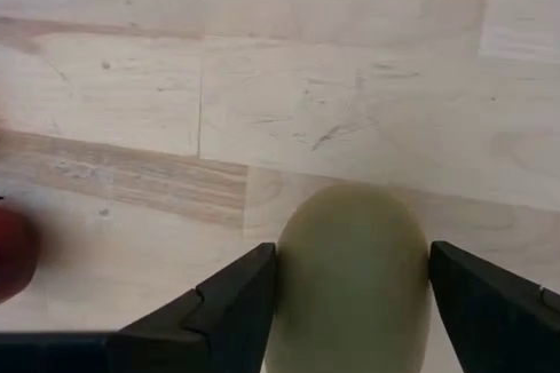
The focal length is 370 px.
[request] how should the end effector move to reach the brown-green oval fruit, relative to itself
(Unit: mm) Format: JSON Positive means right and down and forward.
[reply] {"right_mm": -1, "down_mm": 11, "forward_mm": -14}
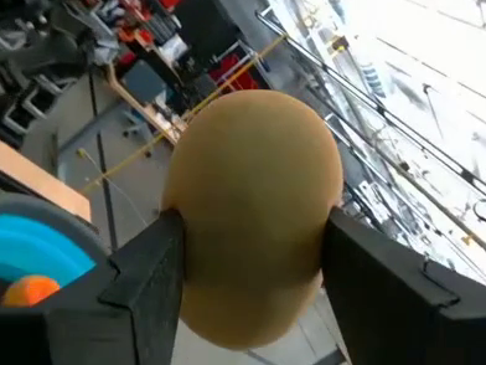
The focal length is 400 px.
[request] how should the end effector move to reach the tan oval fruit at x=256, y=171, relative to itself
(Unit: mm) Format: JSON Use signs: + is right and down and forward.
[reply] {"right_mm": 0, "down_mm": -19, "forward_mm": -9}
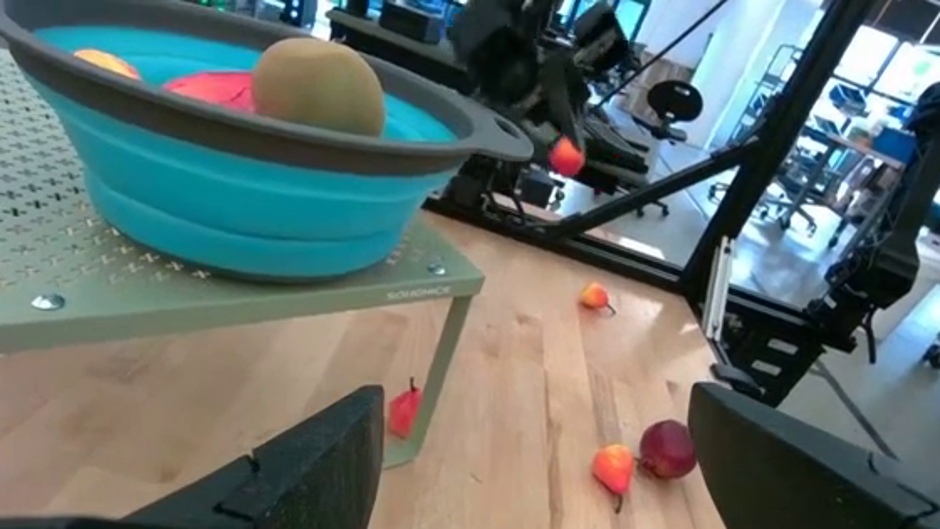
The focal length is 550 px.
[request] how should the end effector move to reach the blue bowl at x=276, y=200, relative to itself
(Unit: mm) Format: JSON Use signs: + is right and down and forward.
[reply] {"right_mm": -84, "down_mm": -26, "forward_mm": 96}
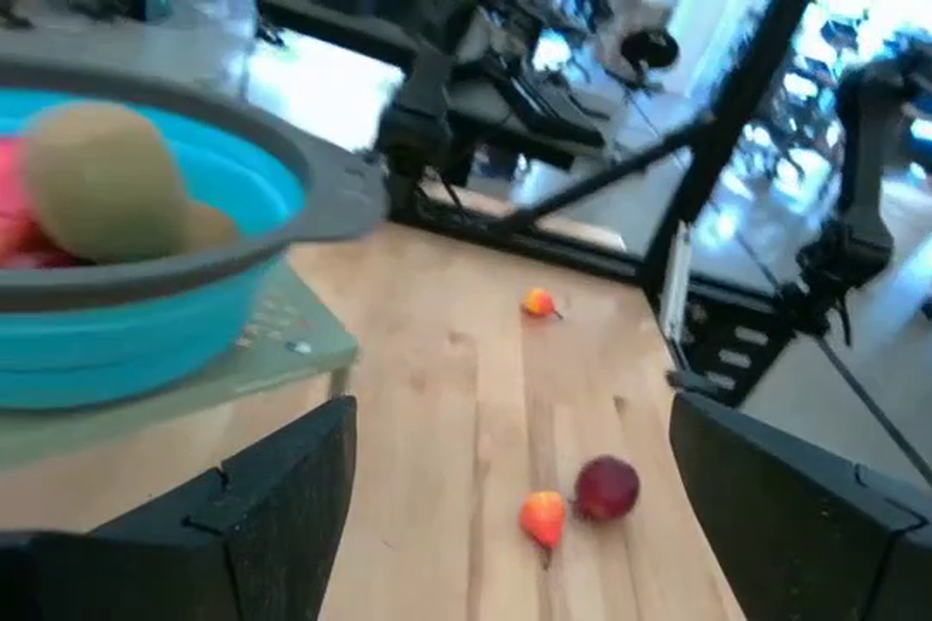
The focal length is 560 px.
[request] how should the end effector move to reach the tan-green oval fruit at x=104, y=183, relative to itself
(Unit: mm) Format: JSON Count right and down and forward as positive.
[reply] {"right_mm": -124, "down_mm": -35, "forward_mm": 84}
